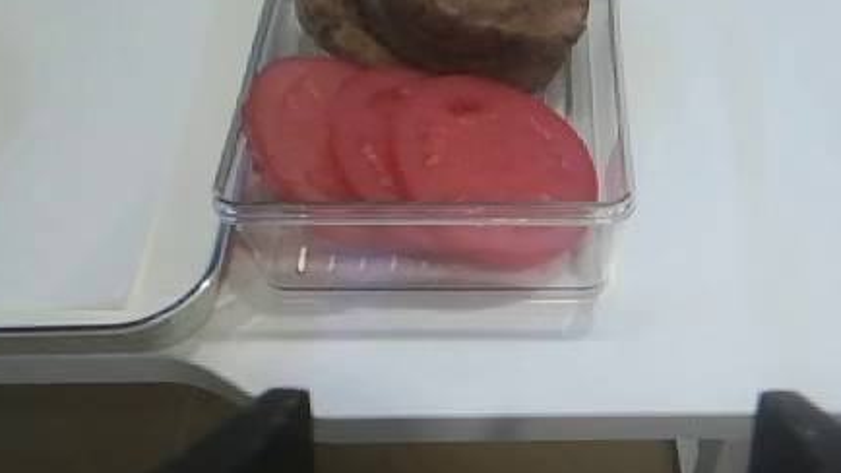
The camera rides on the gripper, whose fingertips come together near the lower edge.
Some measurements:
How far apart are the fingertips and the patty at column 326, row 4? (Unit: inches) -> 11.5in.
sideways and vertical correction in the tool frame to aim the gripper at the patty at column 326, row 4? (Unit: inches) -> Left 3.2in, up 1.0in.
